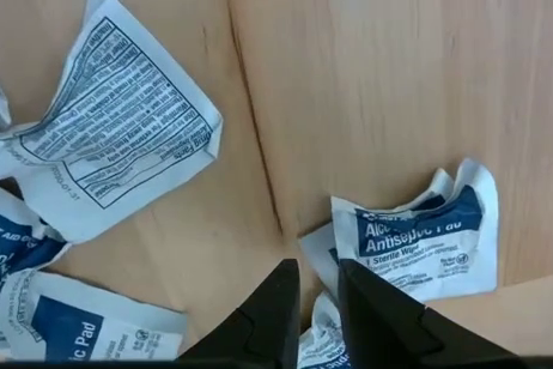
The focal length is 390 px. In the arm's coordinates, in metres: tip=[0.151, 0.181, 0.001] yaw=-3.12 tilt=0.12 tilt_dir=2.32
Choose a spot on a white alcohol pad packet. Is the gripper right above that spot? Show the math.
White alcohol pad packet: pixel (322, 340)
Going straight down, the gripper lands at: (323, 259)
Gap right in the image ≈ 0.000 m
Gap up in the image ≈ -0.029 m
Image right, in the arm's axes = (cos(yaw), sin(yaw)) = (cos(-3.12), sin(-3.12)) = (-1.000, -0.022)
Image up, in the arm's axes = (-sin(yaw), cos(yaw)) = (0.022, -1.000)
Move = gap right · image right + gap up · image up = 0.000 · (-1.000, -0.022) + (-0.029) · (0.022, -1.000) = (-0.001, 0.029) m
New position = tip + move = (0.151, 0.181) + (-0.001, 0.029) = (0.150, 0.210) m
Length of the move = √((-0.001)² + 0.029²) = 0.029 m
Lined up (within 0.02 m)? 0.029 ≥ 0.02, so no
